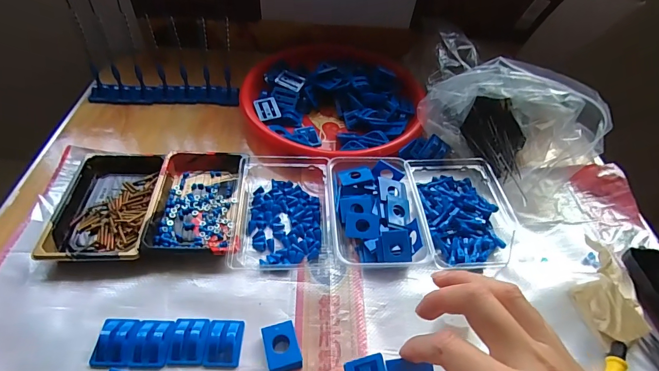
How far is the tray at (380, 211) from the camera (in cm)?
47.2
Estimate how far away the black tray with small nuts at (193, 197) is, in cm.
47.3
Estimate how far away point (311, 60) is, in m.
0.60
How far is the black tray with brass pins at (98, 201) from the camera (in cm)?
46.3
